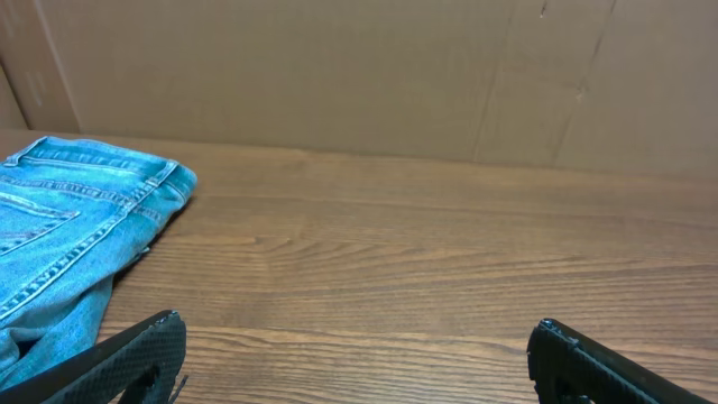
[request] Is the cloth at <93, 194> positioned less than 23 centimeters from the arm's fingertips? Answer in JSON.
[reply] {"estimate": false}
